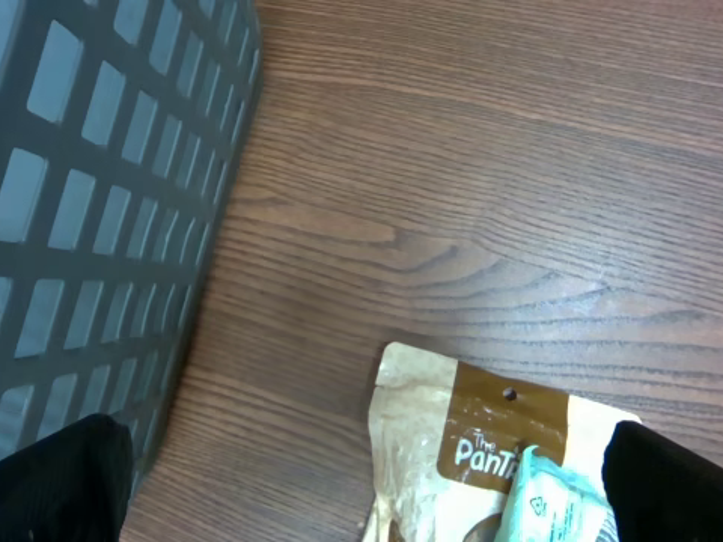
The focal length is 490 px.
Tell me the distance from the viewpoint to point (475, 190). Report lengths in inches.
approximately 12.0 inches
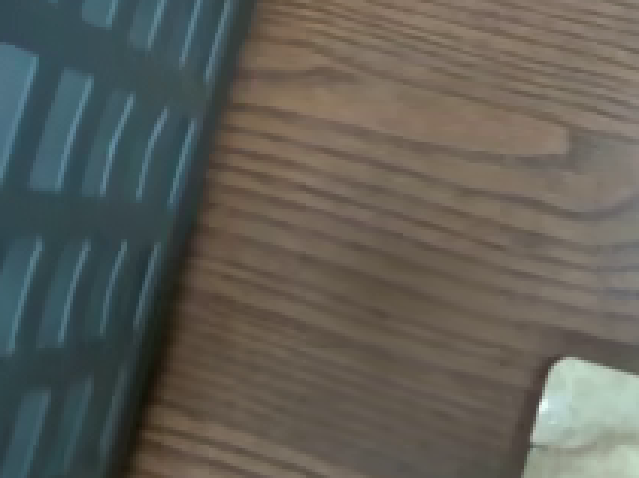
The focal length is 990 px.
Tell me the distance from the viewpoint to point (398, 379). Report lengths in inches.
approximately 12.3 inches
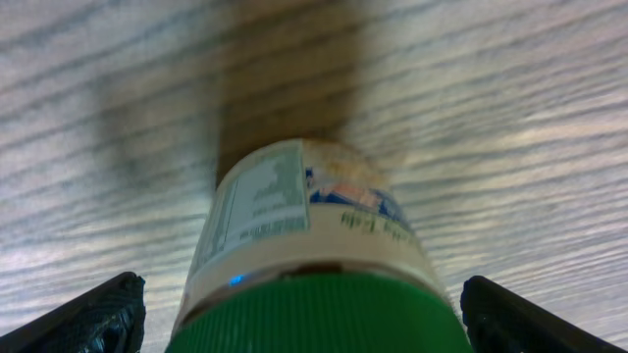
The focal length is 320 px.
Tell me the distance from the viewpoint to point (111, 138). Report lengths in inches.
approximately 4.1 inches
